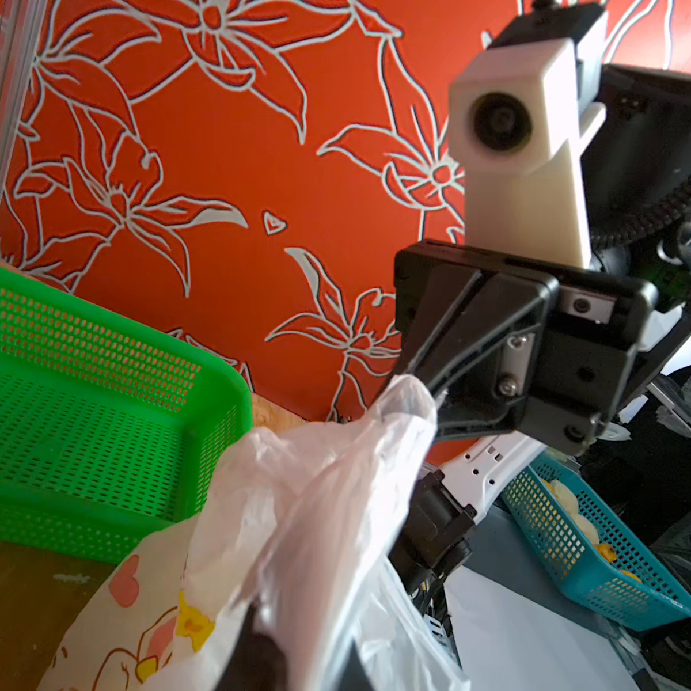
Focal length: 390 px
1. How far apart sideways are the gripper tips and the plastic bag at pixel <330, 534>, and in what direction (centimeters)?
right by 0.6
